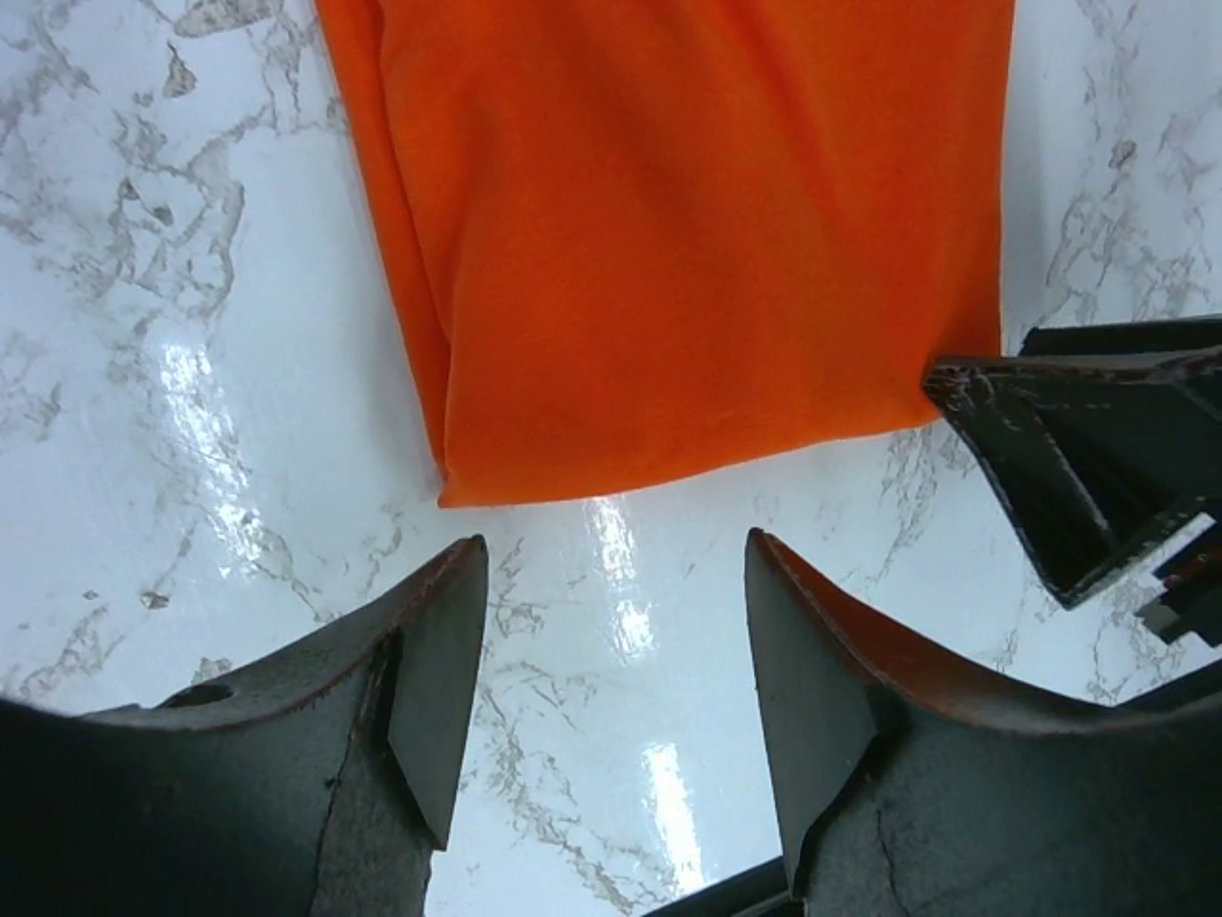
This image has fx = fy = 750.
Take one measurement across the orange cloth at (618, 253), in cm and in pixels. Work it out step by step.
Actual size ≈ 17.9 cm
Endpoints: (382, 253), (997, 253)
Size in the image = 997 − 382 = 615 px
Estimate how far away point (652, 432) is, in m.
0.201
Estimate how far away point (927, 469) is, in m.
0.264
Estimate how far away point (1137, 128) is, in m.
0.262
